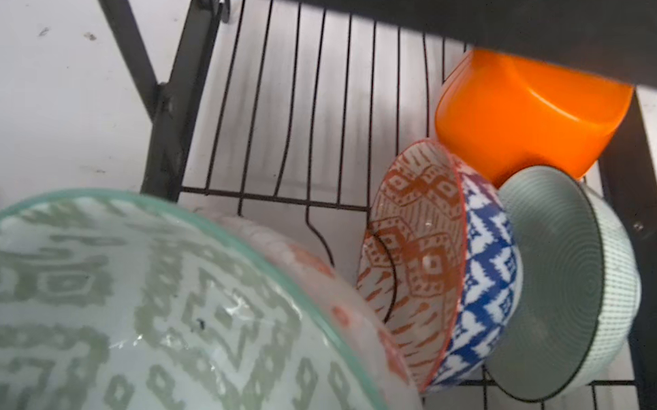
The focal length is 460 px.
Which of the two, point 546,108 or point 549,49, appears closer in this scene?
point 549,49

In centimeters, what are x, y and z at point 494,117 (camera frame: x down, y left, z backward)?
(-4.5, -9.3, -24.1)

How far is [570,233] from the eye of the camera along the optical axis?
0.199 metres

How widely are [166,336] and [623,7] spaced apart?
13.3cm

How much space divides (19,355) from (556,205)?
8.06 inches

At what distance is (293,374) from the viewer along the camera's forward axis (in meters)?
0.132

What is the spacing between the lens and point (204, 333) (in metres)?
0.139

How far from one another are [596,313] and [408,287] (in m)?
0.112

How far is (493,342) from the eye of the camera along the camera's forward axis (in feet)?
0.598

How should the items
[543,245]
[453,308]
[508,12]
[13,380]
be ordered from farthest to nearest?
[543,245] → [453,308] → [13,380] → [508,12]

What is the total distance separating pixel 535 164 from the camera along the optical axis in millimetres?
241

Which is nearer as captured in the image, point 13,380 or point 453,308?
point 13,380

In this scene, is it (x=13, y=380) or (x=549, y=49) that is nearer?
(x=549, y=49)

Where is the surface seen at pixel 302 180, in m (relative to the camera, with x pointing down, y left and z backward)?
(-0.015, 0.013, -0.298)

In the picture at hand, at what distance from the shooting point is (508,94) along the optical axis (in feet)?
0.751

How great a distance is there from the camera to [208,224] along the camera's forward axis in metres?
0.087

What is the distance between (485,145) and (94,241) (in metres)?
0.203

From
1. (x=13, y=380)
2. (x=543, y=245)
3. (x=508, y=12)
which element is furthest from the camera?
(x=543, y=245)

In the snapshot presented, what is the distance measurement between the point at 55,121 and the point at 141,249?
21.6cm

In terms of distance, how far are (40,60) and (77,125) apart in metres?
0.046

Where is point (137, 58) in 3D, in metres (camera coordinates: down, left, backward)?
(-0.044, 0.058, -0.161)

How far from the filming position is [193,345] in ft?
0.463

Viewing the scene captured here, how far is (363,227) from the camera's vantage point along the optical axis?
29.1cm
